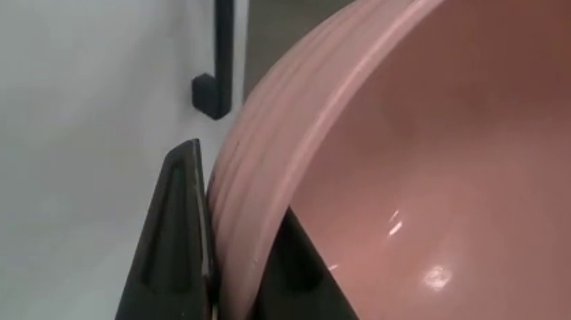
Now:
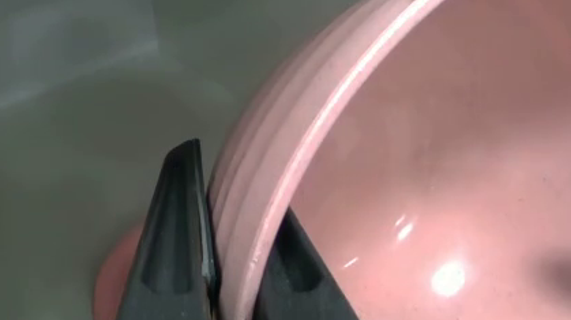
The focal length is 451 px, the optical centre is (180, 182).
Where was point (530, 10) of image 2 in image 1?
moved
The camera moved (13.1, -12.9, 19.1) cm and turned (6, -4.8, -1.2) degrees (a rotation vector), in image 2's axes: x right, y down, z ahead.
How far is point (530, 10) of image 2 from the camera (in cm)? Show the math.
In image 1: it moved, so can't triangulate
Estimated depth ≈ 11.6 cm
